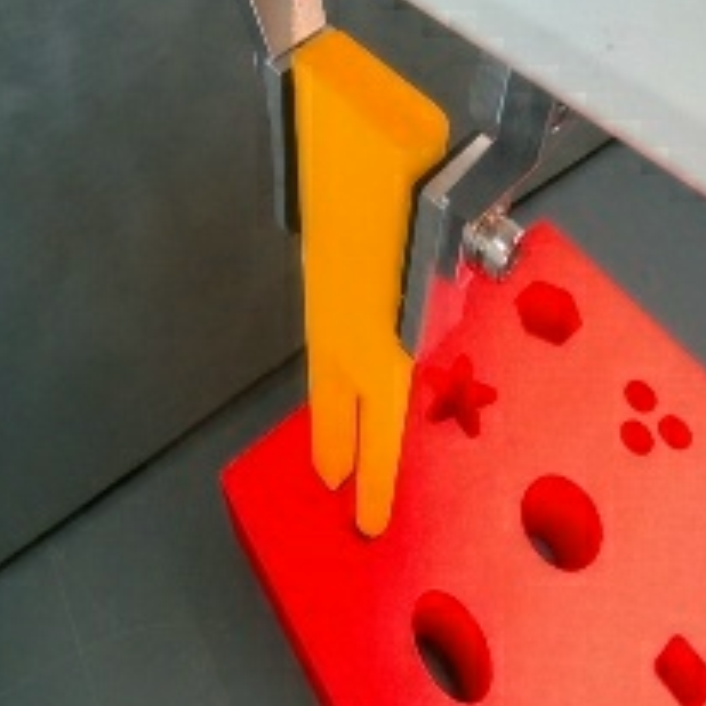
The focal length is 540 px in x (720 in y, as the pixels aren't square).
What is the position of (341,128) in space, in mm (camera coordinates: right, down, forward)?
(-3, -37, 118)

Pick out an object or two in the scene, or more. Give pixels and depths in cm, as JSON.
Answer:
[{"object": "upright yellow-orange peg", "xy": [358, 255], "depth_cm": 13.7}]

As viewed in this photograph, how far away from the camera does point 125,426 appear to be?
29.3 cm

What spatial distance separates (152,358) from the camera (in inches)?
11.72

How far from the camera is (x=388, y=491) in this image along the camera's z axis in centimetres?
20.7

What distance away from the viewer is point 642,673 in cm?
21.5

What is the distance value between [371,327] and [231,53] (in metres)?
0.212

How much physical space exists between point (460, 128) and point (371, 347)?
26.4cm

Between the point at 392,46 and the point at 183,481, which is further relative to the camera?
the point at 392,46

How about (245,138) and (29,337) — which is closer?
(29,337)

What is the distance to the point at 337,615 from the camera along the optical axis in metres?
0.222

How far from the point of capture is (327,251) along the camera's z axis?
0.477 ft

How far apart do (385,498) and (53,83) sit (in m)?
0.226

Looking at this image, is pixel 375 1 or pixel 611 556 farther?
pixel 375 1

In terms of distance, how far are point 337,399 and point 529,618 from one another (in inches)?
4.35

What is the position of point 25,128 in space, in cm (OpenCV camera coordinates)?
(-16.4, -8.4, 26.1)

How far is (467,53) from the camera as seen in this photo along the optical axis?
0.381m

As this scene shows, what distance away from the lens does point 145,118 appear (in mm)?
287
